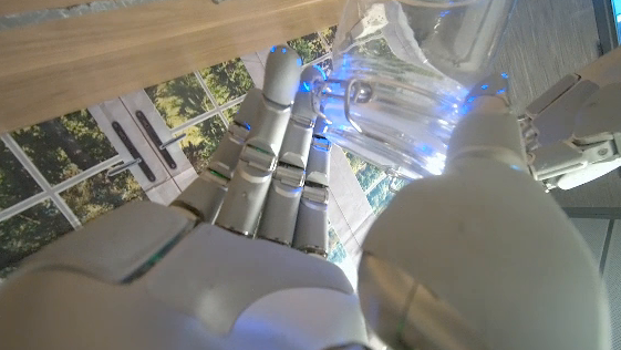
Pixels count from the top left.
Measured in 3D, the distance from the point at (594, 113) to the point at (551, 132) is 0.032 m.
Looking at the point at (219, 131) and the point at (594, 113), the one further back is the point at (219, 131).
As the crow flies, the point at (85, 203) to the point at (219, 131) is 0.283 m.
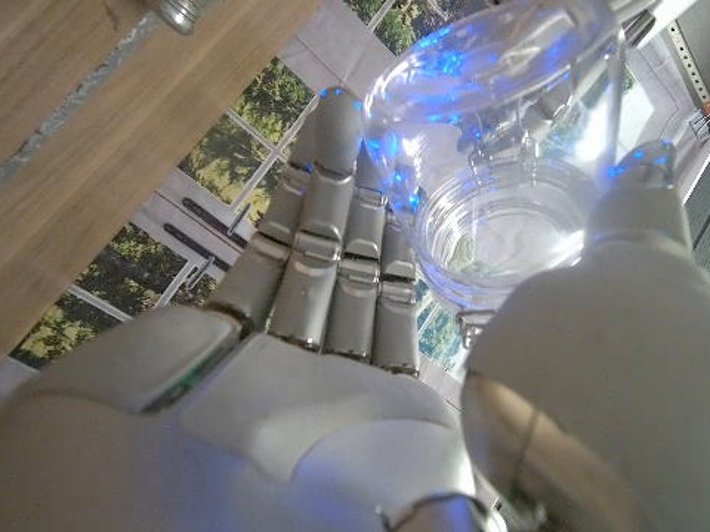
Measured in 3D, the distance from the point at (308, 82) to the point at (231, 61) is 0.158 m.
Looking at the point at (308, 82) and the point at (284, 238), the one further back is the point at (308, 82).
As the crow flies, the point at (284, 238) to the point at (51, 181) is 0.354 m.
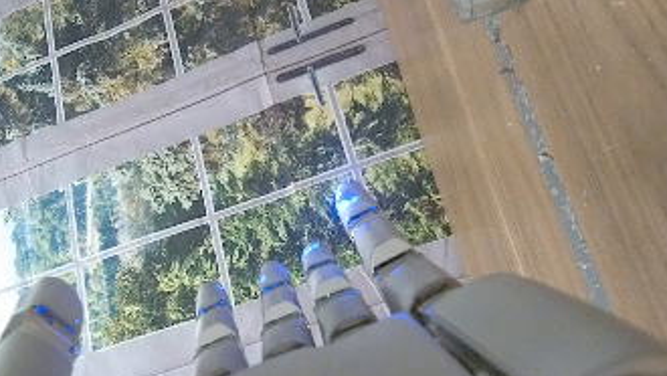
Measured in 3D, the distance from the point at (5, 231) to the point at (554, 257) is 0.686 m.
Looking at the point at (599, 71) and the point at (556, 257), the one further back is the point at (556, 257).
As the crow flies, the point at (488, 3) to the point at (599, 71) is 0.073 m.
